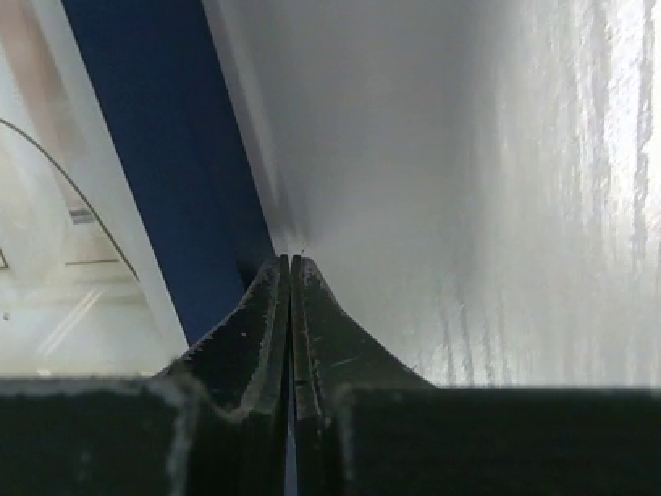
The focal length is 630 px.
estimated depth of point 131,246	16.9 centimeters
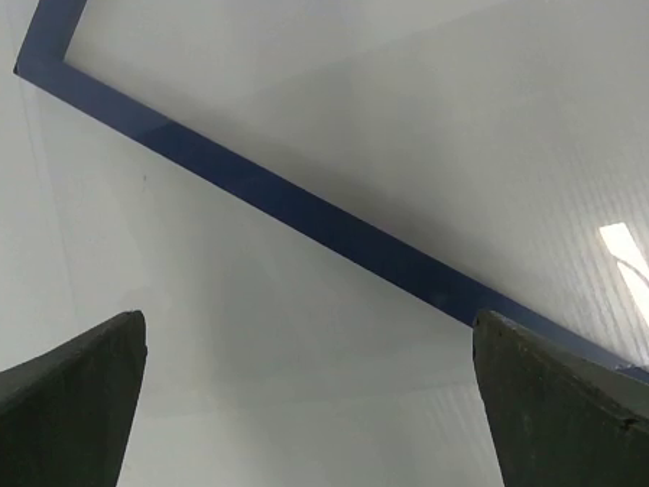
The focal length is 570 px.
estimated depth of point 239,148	32.3 centimeters
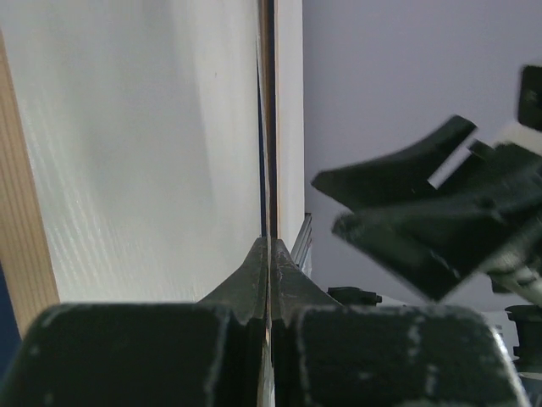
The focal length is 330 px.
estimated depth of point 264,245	13.3 centimeters
